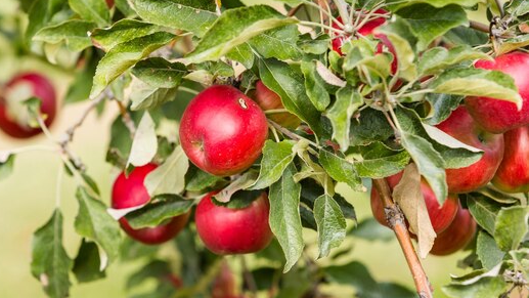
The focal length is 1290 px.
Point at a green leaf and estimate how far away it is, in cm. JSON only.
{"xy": [235, 31], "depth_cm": 95.7}
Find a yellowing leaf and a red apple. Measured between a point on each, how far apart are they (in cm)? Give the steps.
Yellowing leaf: at (414, 208), depth ≈ 104.6 cm
Red apple: at (430, 202), depth ≈ 110.9 cm
Difference across the image ≈ 2.3 cm
Depth difference = 110.9 - 104.6 = 6.3 cm
Distance = √(difference across the image² + depth difference²) = √(2.3² + 6.3²) = 6.7 cm
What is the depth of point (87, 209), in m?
1.23
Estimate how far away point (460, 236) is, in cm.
119.3
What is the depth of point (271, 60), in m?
1.05
